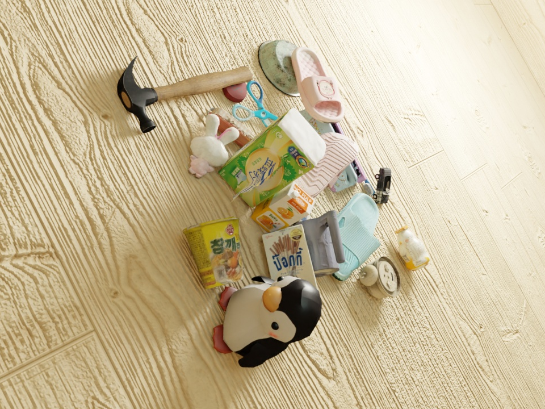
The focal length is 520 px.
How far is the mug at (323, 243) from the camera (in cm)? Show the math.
Opposite edges: (313, 218), (333, 273)
Real span: about 11.6 cm
Span in pixels = sqrt((333 - 313)^2 + (273 - 218)^2) = 59 px
Depth = focal length * real span / span in pixels = 520 * 11.6 / 59 = 102.2 cm
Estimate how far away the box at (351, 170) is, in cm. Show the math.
Opposite edges: (303, 109), (335, 192)
Real span: about 21.2 cm
Span in pixels = sqrt((335 - 303)^2 + (192 - 109)^2) = 89 px
Depth = focal length * real span / span in pixels = 520 * 21.2 / 89 = 123.9 cm
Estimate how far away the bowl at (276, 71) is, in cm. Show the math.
Opposite edges: (282, 39), (283, 92)
Real span: about 12.9 cm
Span in pixels = sqrt((283 - 282)^2 + (92 - 39)^2) = 53 px
Depth = focal length * real span / span in pixels = 520 * 12.9 / 53 = 126.6 cm
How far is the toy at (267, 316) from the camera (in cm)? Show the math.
Opposite edges: (214, 327), (315, 327)
Real span: about 16.6 cm
Span in pixels = 315 - 214 = 101 px
Depth = focal length * real span / span in pixels = 520 * 16.6 / 101 = 85.5 cm
